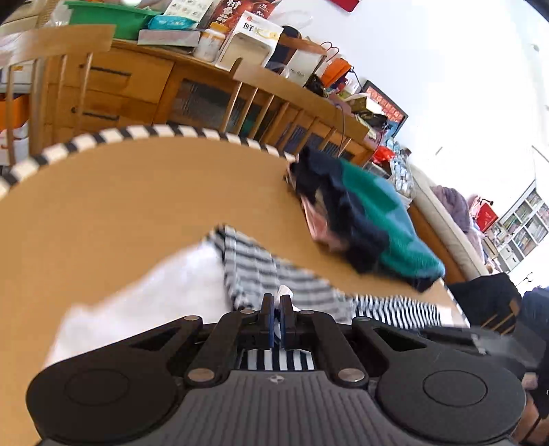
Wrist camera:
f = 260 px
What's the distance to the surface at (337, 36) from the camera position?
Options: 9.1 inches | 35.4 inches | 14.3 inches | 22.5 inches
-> 35.4 inches
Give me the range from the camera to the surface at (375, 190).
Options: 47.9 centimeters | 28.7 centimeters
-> 47.9 centimeters
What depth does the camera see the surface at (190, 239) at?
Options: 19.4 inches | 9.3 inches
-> 9.3 inches
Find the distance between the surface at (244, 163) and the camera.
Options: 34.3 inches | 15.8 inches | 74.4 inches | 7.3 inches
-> 15.8 inches
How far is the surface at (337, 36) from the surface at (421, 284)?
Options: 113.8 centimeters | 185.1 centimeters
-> 113.8 centimeters
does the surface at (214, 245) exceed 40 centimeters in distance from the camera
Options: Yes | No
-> No
